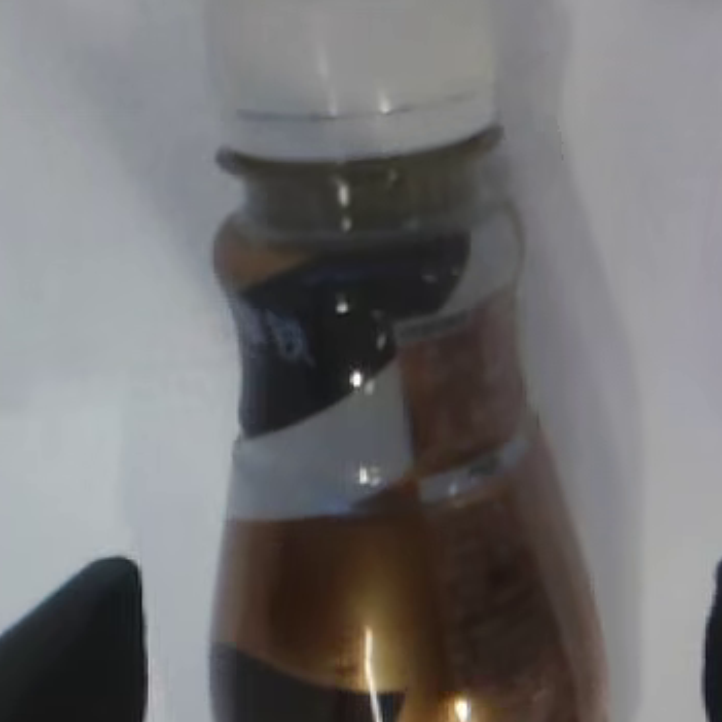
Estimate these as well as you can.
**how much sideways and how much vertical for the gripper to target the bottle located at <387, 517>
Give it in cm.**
left 0.4 cm and up 1.4 cm

